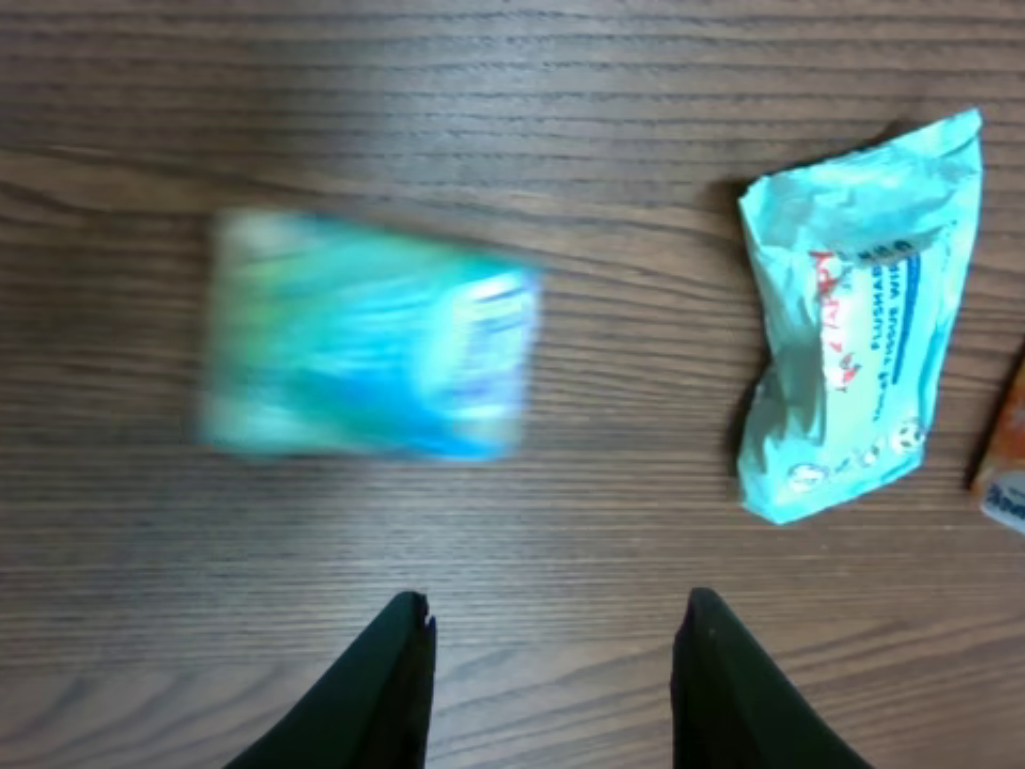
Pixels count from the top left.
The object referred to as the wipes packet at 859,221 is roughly 11.5 centimetres long.
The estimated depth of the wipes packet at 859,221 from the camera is 20.6 centimetres.
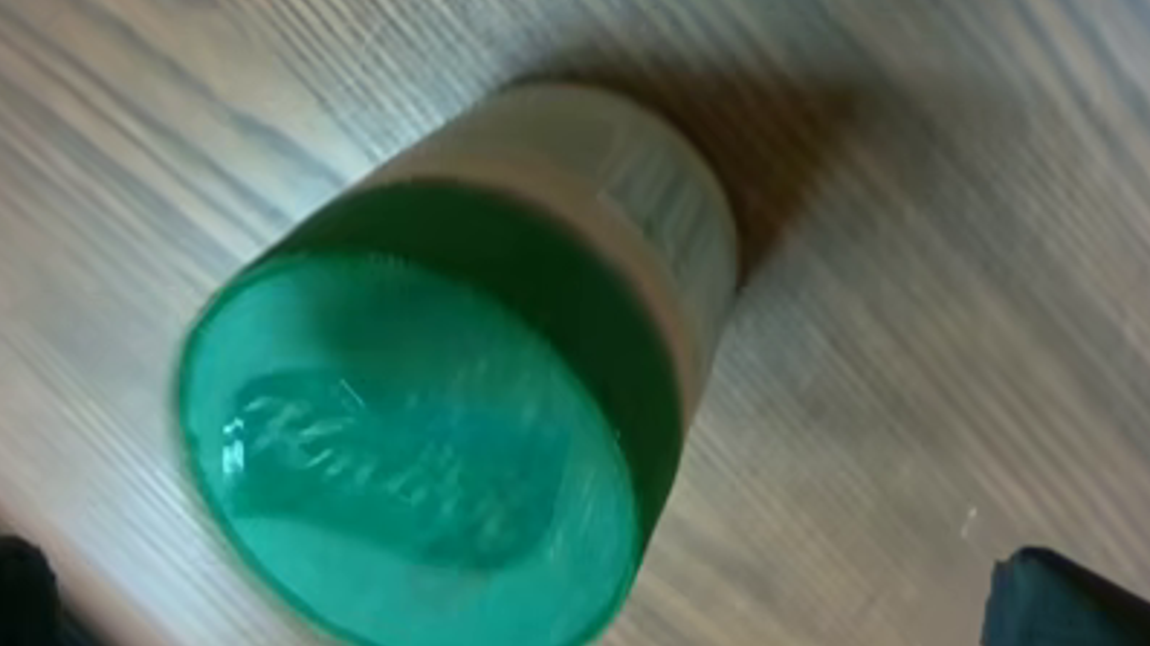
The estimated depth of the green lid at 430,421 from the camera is 11.4 centimetres.
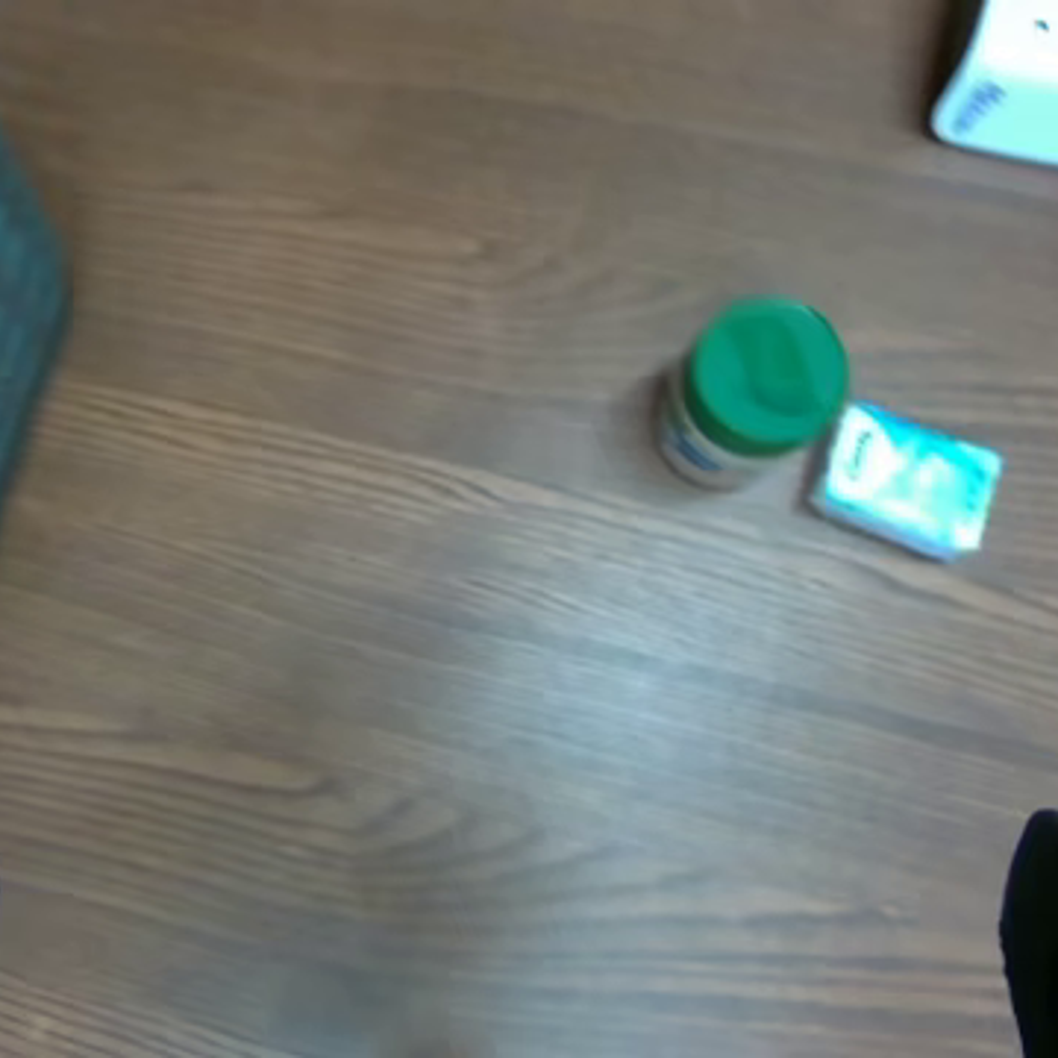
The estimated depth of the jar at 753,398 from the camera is 39.3 centimetres.
